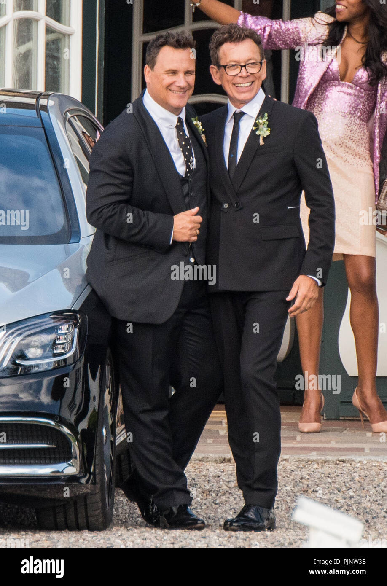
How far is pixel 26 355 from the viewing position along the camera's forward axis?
327 cm

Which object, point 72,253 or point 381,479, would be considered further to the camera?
point 381,479

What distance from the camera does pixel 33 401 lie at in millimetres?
3242

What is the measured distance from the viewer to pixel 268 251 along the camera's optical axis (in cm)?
366

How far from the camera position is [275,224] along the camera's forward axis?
366 centimetres

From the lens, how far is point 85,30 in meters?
6.13

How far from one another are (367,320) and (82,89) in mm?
2230

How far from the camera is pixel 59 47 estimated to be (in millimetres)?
6105

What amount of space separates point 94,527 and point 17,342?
0.77 m

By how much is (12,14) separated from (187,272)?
9.18ft

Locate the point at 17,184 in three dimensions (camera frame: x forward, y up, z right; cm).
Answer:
(399, 43, -70)

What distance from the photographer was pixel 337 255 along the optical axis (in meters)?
5.60

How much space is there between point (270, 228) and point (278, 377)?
125 inches

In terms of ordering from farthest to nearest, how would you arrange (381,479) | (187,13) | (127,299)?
(187,13)
(381,479)
(127,299)

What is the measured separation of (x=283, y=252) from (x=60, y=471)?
1126mm

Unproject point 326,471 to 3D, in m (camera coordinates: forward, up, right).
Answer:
(4.73, -0.85, 0.63)

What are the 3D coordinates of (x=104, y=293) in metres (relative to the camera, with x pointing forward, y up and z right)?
(3.56, 0.00, -0.32)

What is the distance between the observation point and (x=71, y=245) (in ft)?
12.3

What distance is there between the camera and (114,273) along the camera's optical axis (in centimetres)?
358

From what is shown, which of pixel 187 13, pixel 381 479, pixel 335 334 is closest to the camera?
pixel 381 479

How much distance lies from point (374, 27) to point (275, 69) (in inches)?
65.3
